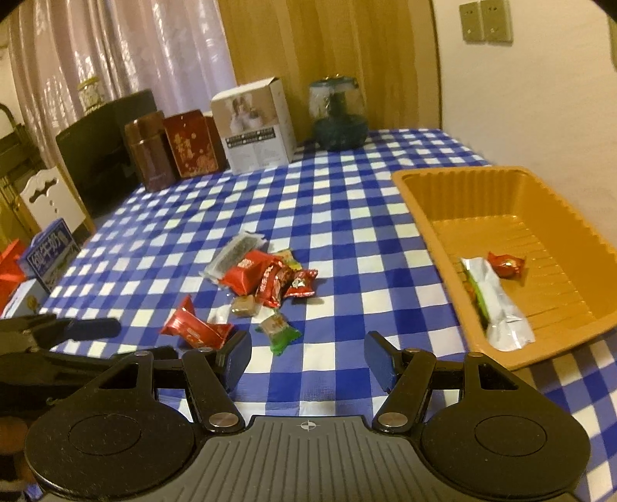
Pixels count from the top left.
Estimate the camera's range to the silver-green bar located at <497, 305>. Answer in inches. 8.2 in
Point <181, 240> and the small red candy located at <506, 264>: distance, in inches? 17.7 in
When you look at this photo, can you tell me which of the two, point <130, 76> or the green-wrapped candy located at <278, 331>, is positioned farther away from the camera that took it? point <130, 76>
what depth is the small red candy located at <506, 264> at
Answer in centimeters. 24.3 cm
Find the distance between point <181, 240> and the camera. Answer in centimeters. 43.4 cm
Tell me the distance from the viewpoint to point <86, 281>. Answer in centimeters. 39.4 cm
